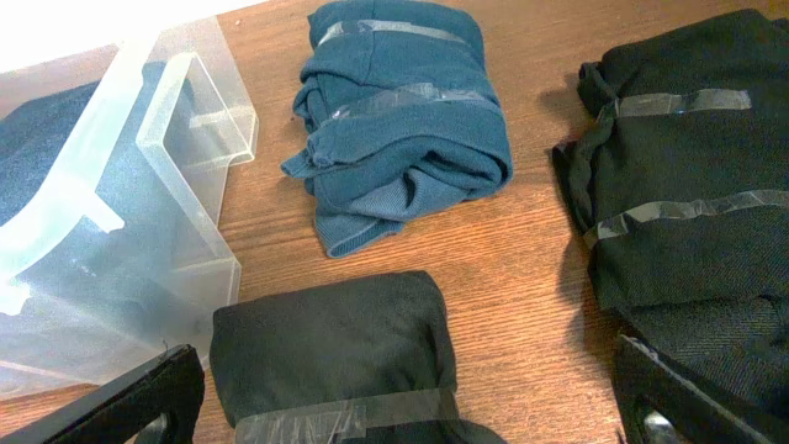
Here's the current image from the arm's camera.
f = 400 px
Side offset from my fingertips to the container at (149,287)?
left: 4.4 inches
Q: how far are the fingertips from the garment at (403,156)?
5.8 inches
How far ahead of the fingertips, in the direction they point, is the container?
3.2 inches
